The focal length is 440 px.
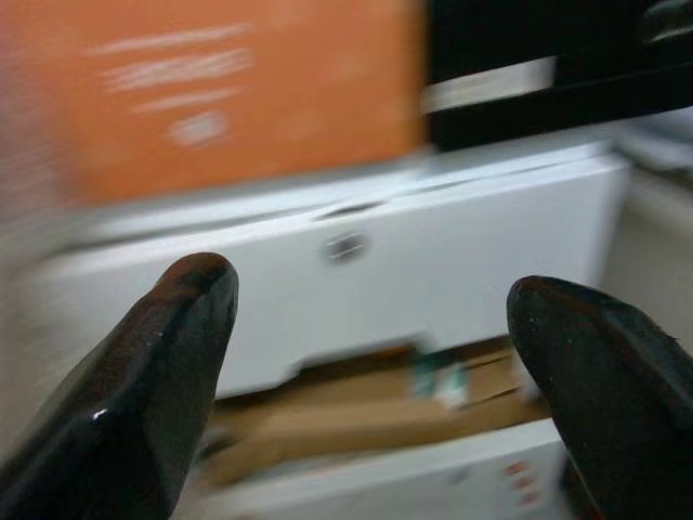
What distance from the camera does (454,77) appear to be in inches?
10.26

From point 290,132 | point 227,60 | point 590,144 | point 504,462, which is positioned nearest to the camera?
point 227,60

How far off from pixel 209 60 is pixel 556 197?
9.45 inches

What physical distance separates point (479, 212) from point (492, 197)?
13 mm

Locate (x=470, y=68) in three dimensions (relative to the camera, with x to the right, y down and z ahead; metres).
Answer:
(0.071, -0.113, 0.259)

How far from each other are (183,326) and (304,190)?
0.774 feet

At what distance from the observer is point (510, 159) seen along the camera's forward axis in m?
0.294

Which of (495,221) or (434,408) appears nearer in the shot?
(495,221)

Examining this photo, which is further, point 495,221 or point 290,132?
point 495,221

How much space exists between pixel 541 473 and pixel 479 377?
0.373 ft

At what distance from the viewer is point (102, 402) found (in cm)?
5.5

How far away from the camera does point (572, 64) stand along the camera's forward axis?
262 mm

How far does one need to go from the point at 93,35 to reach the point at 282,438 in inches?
14.25

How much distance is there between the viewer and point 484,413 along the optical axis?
463mm

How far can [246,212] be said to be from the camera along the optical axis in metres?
0.292

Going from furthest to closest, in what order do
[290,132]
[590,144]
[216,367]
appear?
1. [590,144]
2. [290,132]
3. [216,367]

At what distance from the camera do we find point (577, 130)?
0.953 ft

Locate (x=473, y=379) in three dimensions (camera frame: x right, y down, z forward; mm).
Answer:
(136, 131, 482)

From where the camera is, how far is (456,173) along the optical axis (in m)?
0.296

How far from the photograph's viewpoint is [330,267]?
0.988 feet

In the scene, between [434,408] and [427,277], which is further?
[434,408]

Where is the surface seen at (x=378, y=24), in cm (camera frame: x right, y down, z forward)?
(1.6, -13.0, 24.1)

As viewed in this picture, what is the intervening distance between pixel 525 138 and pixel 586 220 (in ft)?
0.267
